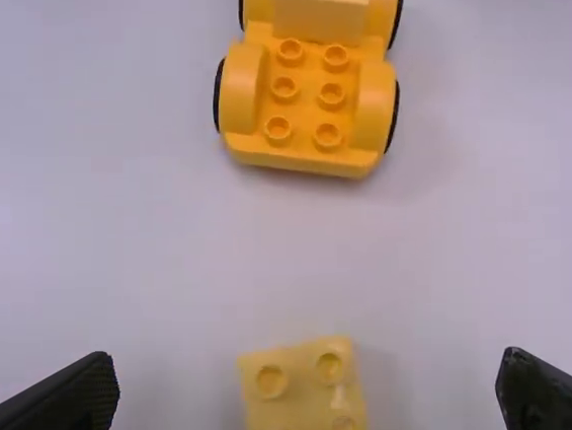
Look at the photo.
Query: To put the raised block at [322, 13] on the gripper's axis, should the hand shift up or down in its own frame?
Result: up
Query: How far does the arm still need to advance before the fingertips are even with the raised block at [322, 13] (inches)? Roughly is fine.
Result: around 3 in
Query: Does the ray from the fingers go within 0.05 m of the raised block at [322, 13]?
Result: no
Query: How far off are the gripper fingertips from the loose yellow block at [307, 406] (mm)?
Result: around 17 mm
